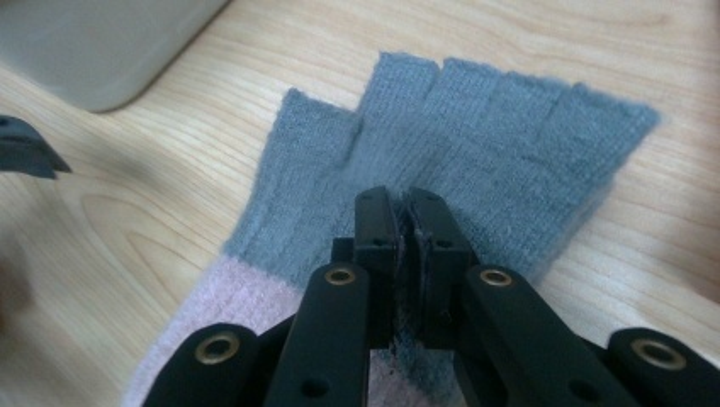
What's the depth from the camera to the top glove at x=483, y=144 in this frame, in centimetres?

11.1

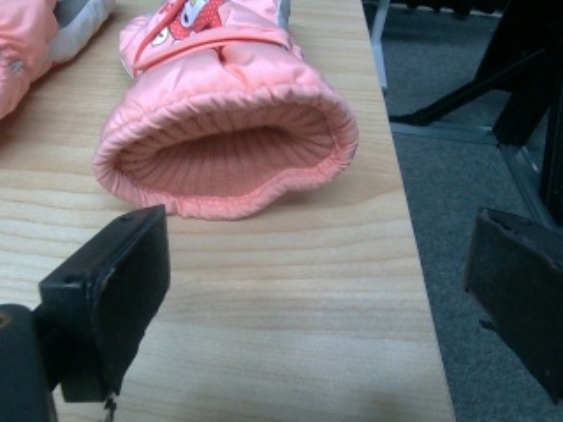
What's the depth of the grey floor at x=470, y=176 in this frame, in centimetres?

112.0

